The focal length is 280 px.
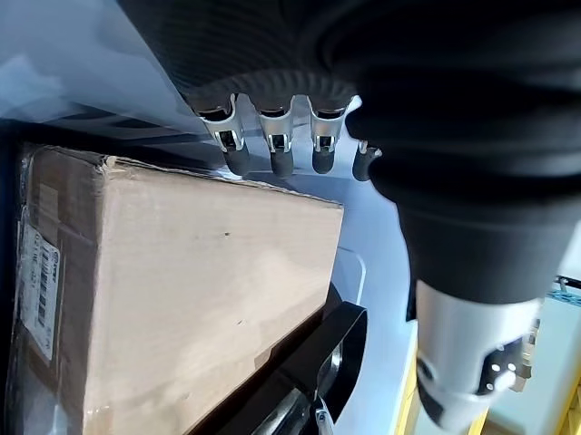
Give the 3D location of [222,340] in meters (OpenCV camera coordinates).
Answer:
(-0.057, 0.080, 0.216)

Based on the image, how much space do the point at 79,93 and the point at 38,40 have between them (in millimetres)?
49

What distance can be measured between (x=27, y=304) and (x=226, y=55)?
0.214 metres

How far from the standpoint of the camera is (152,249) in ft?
0.504

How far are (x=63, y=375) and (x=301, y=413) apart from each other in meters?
0.183

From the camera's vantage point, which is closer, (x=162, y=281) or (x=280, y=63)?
(x=280, y=63)

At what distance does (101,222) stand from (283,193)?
134 mm

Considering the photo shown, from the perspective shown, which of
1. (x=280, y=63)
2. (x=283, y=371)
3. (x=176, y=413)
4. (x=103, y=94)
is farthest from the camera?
(x=283, y=371)

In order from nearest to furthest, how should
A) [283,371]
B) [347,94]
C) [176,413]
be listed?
[347,94]
[176,413]
[283,371]

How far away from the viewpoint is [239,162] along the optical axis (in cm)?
15.5

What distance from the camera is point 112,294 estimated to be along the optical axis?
143 millimetres

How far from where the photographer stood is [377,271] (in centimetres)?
36.1

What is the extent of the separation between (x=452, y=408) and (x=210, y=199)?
6.14 inches

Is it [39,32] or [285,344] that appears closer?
[39,32]

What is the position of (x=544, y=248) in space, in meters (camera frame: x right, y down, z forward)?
(0.044, 0.002, 0.051)

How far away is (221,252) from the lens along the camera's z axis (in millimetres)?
195

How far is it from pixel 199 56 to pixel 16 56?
4.08 inches

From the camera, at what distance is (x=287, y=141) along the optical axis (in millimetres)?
151

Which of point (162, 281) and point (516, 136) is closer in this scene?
point (516, 136)

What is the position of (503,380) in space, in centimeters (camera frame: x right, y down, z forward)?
(4.8, 3.4, 6.7)

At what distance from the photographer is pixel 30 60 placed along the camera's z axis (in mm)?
116

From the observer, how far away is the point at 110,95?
5.95 inches

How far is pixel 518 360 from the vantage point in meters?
0.065
